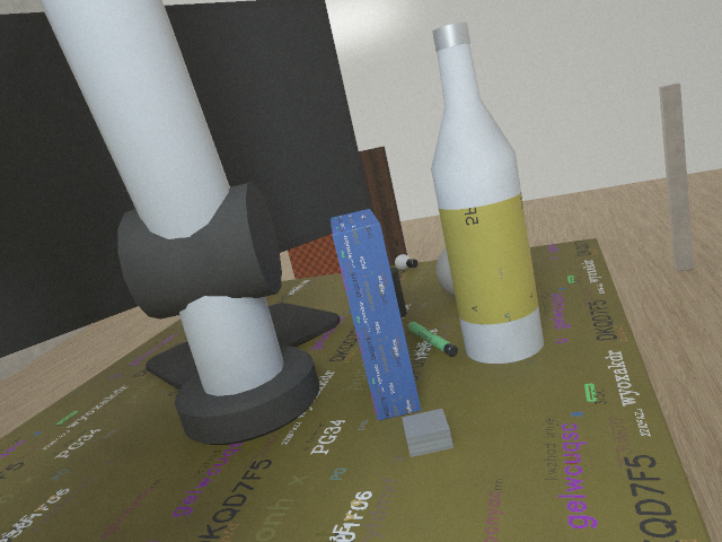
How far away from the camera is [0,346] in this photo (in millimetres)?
549

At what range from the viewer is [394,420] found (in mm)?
462

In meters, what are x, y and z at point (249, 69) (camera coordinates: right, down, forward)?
(-0.141, -0.255, 0.699)

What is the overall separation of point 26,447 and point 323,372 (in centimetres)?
31.6

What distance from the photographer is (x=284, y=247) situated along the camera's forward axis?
2.452 feet

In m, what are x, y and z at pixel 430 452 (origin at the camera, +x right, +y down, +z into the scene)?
(0.051, 0.134, 0.407)

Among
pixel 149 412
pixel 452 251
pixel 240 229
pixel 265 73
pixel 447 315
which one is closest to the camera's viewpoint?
pixel 240 229

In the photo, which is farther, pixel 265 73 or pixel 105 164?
pixel 265 73

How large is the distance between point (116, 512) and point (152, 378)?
27.0 centimetres

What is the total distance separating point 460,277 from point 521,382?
0.11 meters

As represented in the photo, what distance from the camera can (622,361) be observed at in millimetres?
470

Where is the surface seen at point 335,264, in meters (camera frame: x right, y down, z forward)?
(-0.132, -0.032, 2.872)

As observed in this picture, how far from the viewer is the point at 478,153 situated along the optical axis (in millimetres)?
468

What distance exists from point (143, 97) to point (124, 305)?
296mm

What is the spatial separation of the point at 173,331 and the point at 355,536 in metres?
0.59

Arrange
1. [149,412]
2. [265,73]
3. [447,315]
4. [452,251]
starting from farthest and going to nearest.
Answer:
[265,73]
[447,315]
[149,412]
[452,251]

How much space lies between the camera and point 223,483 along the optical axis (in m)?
0.43

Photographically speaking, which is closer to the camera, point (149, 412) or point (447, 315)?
point (149, 412)

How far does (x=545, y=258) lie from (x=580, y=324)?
0.813 ft

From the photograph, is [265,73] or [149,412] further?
[265,73]

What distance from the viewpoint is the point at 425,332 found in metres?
0.60

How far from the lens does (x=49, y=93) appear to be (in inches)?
22.11

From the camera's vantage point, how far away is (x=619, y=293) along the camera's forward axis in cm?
251.9
